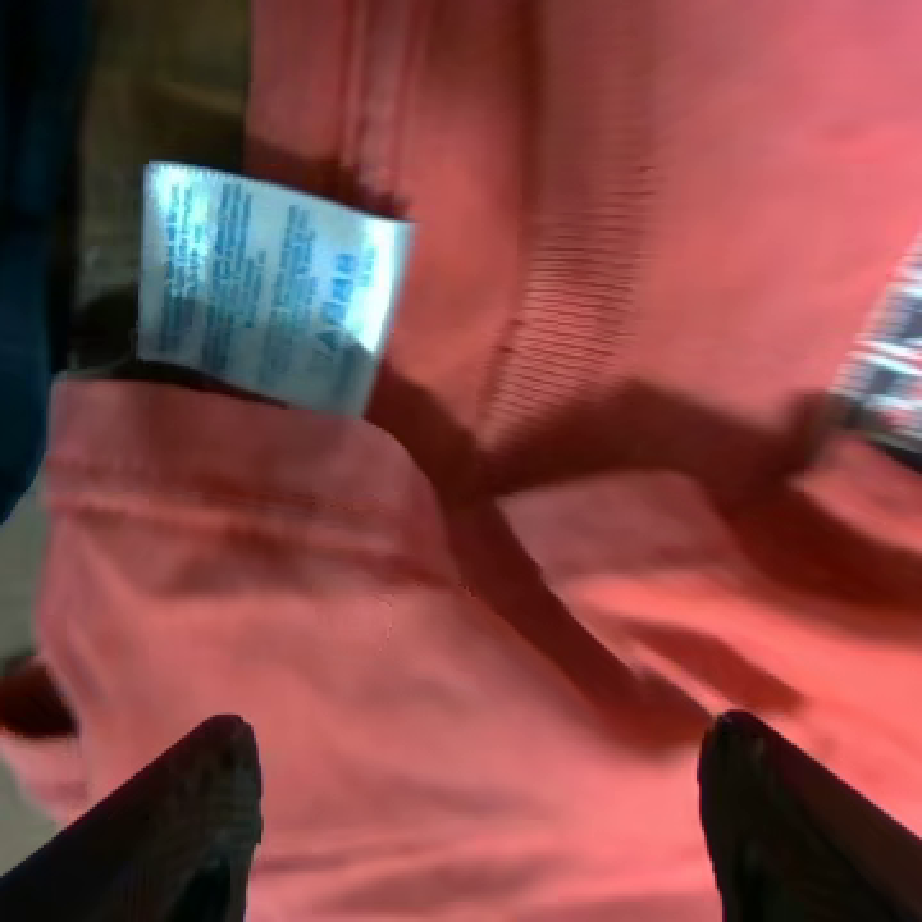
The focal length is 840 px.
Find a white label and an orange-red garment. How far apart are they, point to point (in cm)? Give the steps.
White label: pixel (275, 267), depth ≈ 12.0 cm
Orange-red garment: pixel (764, 206), depth ≈ 12.5 cm
Offset across the image ≈ 7.3 cm
Depth offset = 12.5 − 12.0 = 0.5 cm
Distance = √(offset across the image² + depth offset²) = √(7.3² + 0.5²) = 7.3 cm
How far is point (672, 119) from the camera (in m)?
0.118
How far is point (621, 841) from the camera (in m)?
0.162
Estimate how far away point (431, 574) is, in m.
0.121
